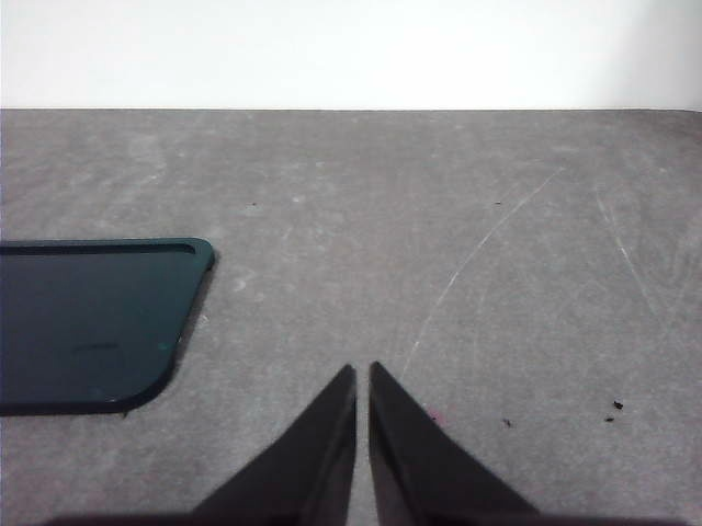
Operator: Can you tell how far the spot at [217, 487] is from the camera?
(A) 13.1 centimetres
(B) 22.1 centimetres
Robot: (B) 22.1 centimetres
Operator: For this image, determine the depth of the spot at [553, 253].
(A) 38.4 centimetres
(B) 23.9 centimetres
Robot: (A) 38.4 centimetres
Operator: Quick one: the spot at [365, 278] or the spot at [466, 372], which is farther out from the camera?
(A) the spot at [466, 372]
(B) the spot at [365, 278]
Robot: (B) the spot at [365, 278]
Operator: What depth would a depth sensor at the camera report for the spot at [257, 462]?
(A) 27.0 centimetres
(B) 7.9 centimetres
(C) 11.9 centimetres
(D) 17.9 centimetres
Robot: (B) 7.9 centimetres
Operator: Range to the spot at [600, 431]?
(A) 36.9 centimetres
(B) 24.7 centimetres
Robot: (B) 24.7 centimetres
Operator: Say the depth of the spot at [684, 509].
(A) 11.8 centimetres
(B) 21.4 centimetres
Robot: (B) 21.4 centimetres
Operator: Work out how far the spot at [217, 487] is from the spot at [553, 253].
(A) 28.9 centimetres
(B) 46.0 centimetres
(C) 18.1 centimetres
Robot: (A) 28.9 centimetres
